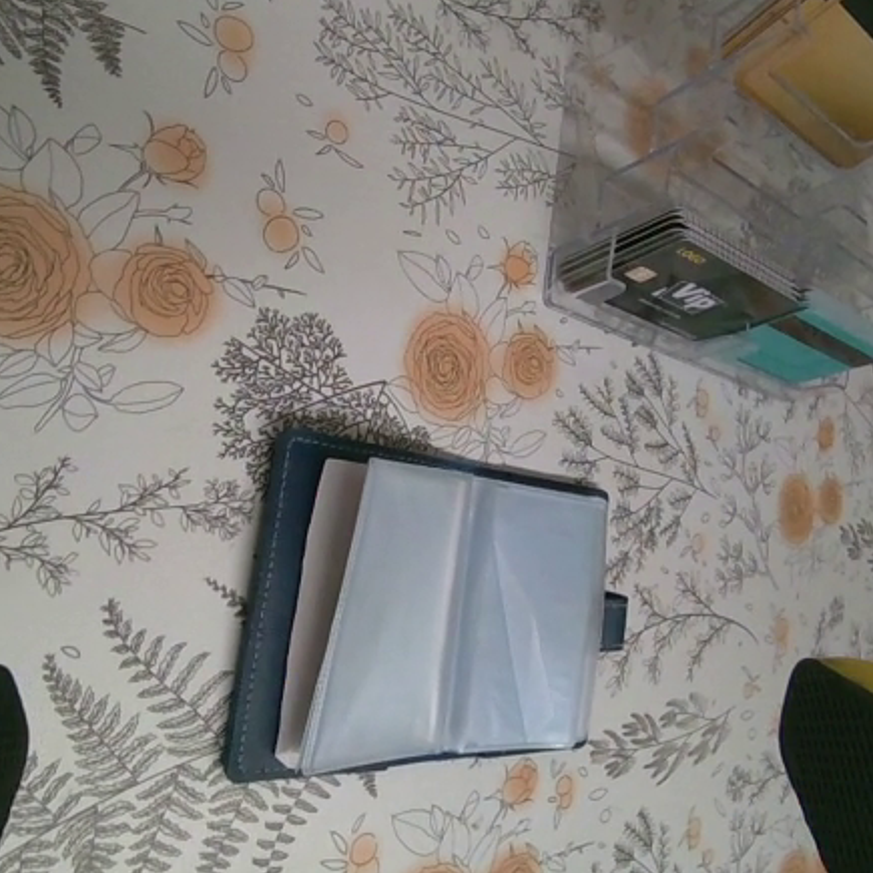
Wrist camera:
In the left-right direction, the dark card at pixel (681, 292) is displaced from the claw by 12 centimetres right.
Relative to the gripper, the teal card at pixel (821, 346) is on the right.
Projected onto the approach axis, the distance from the fingertips to the dark card at pixel (681, 292) comes to 23 centimetres.
For the fingertips to be even with the teal card at pixel (821, 346), the arm must advance 27 centimetres.
